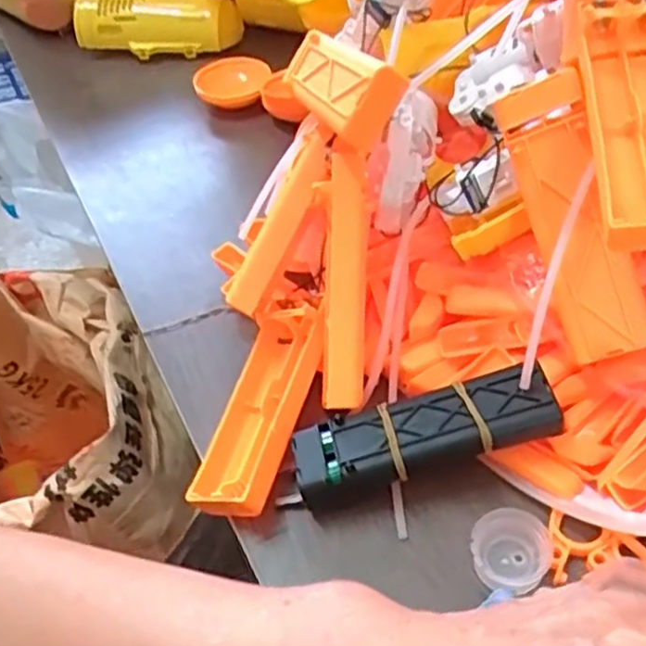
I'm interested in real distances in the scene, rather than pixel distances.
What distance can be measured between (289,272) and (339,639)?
227 millimetres

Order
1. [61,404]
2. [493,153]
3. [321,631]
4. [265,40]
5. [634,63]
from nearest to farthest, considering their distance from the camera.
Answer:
1. [321,631]
2. [634,63]
3. [493,153]
4. [265,40]
5. [61,404]

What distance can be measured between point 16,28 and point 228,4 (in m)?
0.200

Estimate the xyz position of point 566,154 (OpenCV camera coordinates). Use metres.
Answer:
(0.091, -0.063, 0.272)

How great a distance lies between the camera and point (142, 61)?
24.46 inches

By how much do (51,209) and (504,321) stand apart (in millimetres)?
760

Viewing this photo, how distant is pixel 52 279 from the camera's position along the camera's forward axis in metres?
0.712

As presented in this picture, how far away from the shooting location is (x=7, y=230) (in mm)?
1722

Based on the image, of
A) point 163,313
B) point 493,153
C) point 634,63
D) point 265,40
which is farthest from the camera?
point 265,40

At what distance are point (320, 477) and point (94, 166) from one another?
312 mm

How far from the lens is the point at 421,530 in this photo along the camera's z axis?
0.296m

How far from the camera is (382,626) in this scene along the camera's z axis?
7.25 inches

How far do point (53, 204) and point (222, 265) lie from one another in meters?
0.617

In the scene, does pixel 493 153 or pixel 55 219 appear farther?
pixel 55 219

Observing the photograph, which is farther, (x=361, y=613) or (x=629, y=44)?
(x=629, y=44)

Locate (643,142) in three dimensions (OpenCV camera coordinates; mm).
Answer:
(112, -63, 255)

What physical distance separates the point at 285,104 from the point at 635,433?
342 millimetres

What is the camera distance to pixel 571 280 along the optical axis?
28.0 cm

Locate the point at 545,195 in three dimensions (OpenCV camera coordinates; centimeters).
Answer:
(8.5, -4.9, 27.9)

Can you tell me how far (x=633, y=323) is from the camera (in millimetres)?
276

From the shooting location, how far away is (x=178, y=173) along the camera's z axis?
1.599 feet

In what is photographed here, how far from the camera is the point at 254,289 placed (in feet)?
1.113
